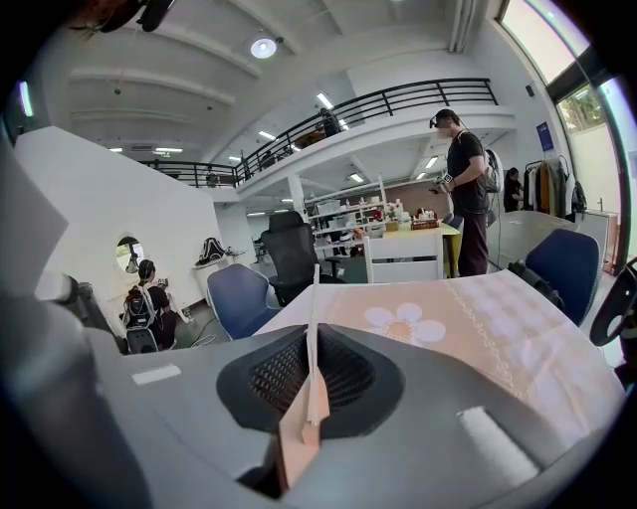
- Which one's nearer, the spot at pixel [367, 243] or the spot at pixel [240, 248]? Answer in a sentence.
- Of the spot at pixel [367, 243] and the spot at pixel [240, 248], the camera is closer to the spot at pixel [367, 243].
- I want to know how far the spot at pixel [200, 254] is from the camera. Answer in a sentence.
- The distance from the camera to the spot at pixel [200, 254] is 2.34 m.
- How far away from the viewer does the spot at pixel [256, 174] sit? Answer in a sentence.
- Judging by eye, the spot at pixel [256, 174] is 3.98 m from the camera.
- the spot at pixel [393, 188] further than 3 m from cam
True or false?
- true
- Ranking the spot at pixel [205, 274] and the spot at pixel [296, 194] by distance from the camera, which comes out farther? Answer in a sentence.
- As for the spot at pixel [205, 274] and the spot at pixel [296, 194], the farther away is the spot at pixel [296, 194].
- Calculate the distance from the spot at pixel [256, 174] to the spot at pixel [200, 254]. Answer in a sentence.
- A straight line from the spot at pixel [256, 174] to the spot at pixel [200, 254] would be 2.88 m long.
